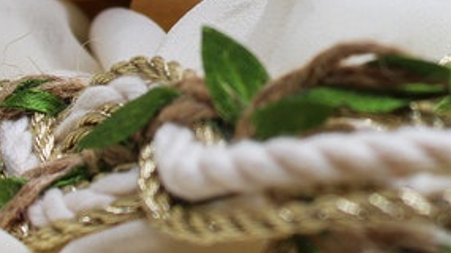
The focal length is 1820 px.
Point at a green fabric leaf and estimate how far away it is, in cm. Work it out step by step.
Pixel: (318, 109)
Opposite edges: (253, 120), (409, 98)
Span in the image = √((409 - 253)² + (120 - 98)²) = 158 px
Real span ≈ 2.4 cm
Distance from the camera = focal length × real span / span in the image = 1820 × 2.4 / 158 = 27.6 cm
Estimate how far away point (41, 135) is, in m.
0.325
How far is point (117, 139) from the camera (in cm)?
29.9
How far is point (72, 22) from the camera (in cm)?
38.3
